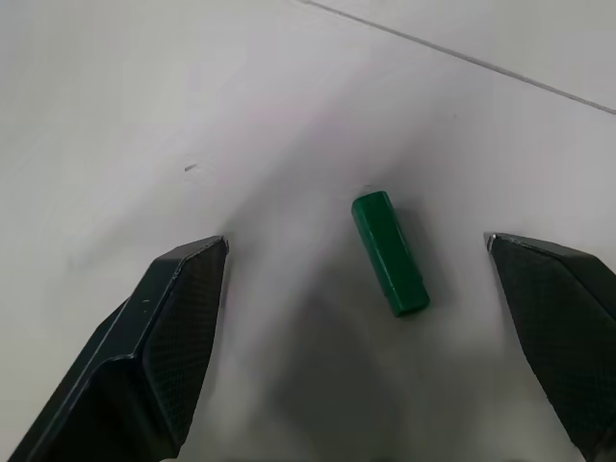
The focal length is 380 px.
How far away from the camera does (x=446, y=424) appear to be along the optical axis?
0.088 meters

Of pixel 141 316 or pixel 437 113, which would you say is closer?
pixel 141 316

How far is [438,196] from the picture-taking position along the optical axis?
0.359ft

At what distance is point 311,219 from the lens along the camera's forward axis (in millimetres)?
110

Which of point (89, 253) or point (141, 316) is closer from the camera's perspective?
point (141, 316)

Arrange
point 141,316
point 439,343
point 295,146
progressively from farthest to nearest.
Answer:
point 295,146 → point 439,343 → point 141,316

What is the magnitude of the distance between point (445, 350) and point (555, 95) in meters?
0.098

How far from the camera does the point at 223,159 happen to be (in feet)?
0.401

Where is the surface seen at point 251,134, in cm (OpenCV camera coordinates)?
(-1.7, -3.2, 12.7)

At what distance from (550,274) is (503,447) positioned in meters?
0.041

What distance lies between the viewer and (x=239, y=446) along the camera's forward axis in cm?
8.9

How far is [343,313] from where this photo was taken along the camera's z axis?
0.101m

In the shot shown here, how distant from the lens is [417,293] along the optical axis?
9.5cm

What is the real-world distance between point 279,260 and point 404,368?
0.043m

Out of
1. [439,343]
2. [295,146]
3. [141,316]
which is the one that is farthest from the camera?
[295,146]

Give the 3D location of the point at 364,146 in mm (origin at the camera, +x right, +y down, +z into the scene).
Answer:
(19, -27, 121)

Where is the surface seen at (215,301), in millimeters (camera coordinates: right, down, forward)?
(-21, 17, 90)

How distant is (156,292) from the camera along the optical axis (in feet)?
0.219

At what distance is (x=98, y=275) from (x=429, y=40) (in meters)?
0.141

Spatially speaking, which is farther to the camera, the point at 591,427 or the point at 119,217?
the point at 119,217

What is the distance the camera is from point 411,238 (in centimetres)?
10.6

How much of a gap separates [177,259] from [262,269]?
0.115ft
